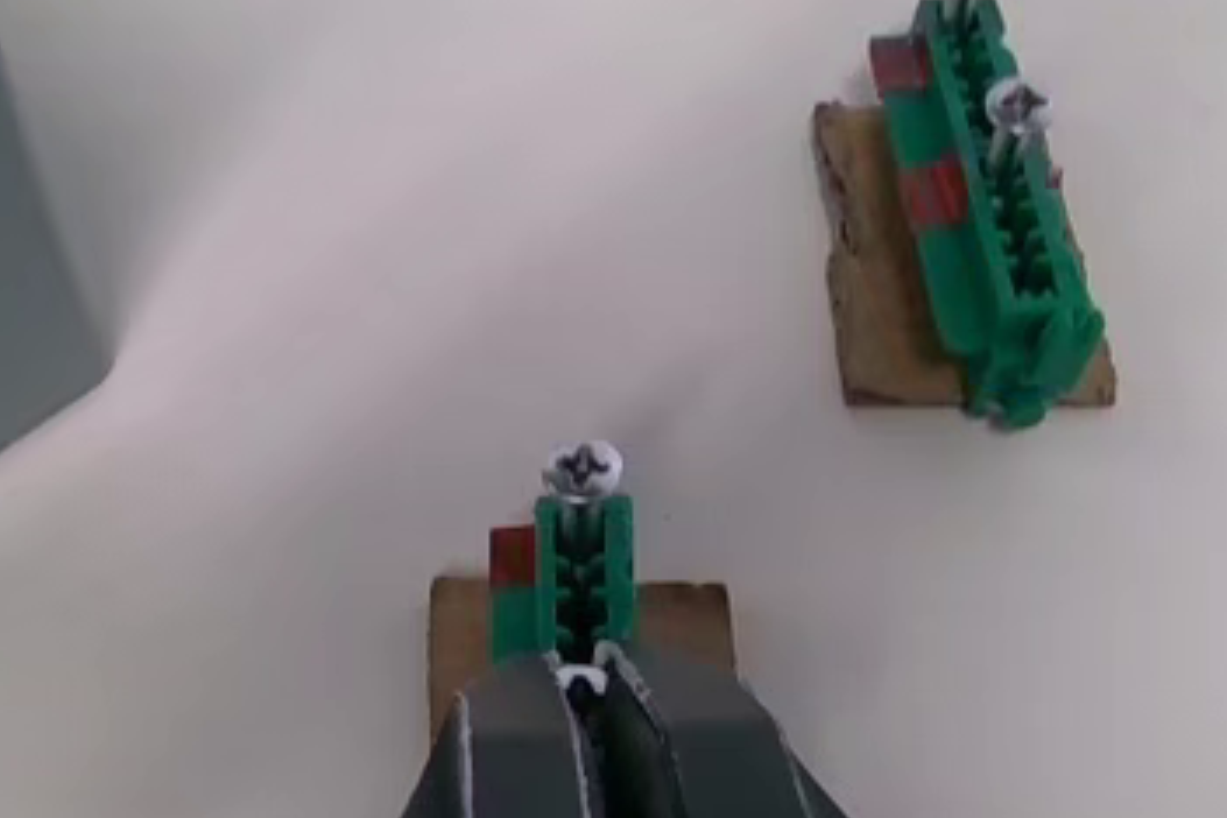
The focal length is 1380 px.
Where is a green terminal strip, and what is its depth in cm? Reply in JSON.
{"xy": [1005, 277], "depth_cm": 12.9}
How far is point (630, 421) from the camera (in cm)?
13.7
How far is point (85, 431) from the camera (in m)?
0.138
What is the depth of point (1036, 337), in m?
0.129
